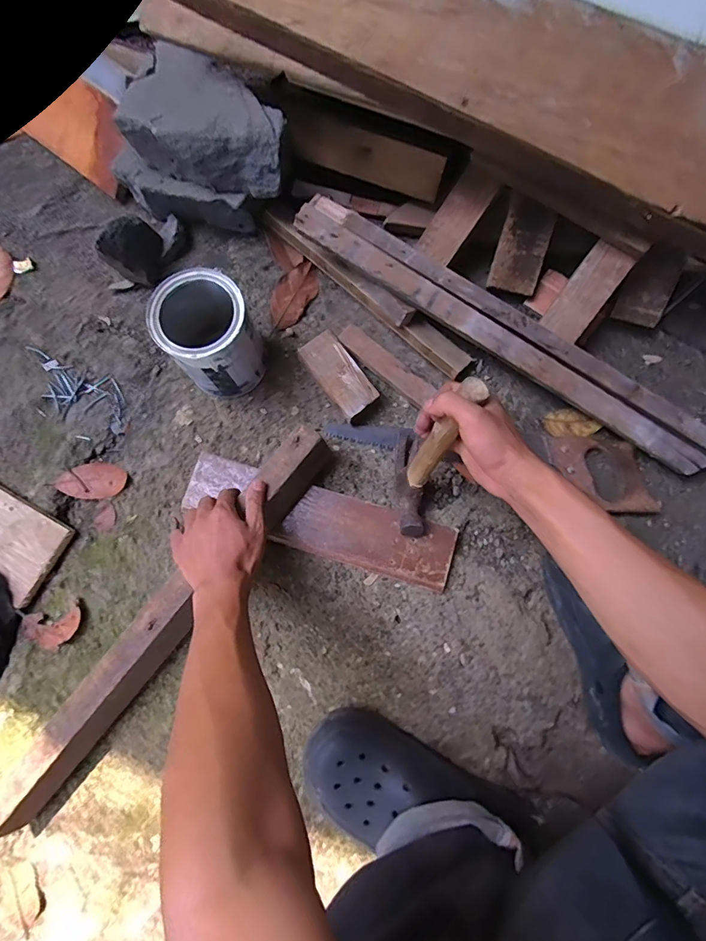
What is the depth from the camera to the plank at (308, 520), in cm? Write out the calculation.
Edges: (189, 482), (451, 561)
Actual span across the line of sight ~ 35.6 cm
Span in pixels = sqrt((451 - 189)**2 + (561 - 482)**2) = 274 px
Focal length ~ 450 px
Depth = focal length * actual span / span in pixels = 450 * 35.6 / 274 = 58.5 cm
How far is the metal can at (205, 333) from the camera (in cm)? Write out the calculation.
Edges: (161, 282), (261, 381)
Actual span across the line of sight ~ 17.7 cm
Span in pixels = sqrt((261 - 161)**2 + (381 - 282)**2) = 141 px
Depth = focal length * actual span / span in pixels = 450 * 17.7 / 141 = 56.5 cm
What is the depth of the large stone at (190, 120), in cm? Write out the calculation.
Edges: (126, 88), (280, 190)
Actual span across the line of sight ~ 23.0 cm
Span in pixels = sqrt((280 - 126)**2 + (190 - 88)**2) = 185 px
Depth = focal length * actual span / span in pixels = 450 * 23.0 / 185 = 55.9 cm
